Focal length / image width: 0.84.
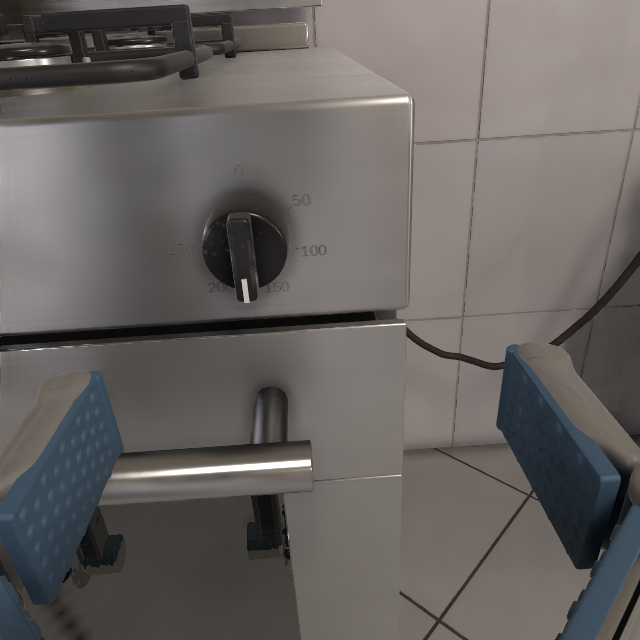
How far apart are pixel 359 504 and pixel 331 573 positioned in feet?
0.209

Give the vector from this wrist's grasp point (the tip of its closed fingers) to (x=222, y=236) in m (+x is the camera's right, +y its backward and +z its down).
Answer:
(-0.037, -0.087, -0.053)

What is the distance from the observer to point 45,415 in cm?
11.3

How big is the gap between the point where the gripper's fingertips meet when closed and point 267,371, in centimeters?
14.1

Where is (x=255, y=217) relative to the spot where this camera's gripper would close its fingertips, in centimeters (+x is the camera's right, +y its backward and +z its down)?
(-2.3, -8.4, -6.0)

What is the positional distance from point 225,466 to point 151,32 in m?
0.609

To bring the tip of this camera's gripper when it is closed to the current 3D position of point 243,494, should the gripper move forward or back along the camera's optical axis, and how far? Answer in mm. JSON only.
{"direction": "forward", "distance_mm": 96}

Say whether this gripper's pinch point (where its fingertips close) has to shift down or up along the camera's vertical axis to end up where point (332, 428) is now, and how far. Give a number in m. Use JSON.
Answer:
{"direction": "down", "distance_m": 0.040}

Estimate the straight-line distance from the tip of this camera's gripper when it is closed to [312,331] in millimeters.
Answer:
129

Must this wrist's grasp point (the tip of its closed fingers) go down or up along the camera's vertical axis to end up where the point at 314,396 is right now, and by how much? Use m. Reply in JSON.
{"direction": "down", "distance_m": 0.021}

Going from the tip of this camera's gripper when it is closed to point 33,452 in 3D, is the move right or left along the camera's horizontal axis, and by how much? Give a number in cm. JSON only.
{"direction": "left", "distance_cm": 5.1}

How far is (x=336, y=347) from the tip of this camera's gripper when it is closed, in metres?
0.134

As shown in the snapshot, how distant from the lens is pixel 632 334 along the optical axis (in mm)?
1048

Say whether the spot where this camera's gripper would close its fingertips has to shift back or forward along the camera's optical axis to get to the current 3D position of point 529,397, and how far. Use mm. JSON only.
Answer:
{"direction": "back", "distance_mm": 18}

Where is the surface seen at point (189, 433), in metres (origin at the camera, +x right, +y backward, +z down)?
(-0.070, -0.290, 0.061)

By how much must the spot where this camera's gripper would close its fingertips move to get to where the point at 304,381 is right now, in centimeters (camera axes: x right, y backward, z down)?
(-0.5, -14.2, 1.2)

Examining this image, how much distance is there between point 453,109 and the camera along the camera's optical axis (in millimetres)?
836

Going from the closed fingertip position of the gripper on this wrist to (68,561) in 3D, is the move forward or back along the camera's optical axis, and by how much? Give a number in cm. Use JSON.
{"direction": "back", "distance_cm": 2.8}

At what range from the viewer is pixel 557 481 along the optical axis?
4.18 inches

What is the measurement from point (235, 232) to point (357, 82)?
0.389ft
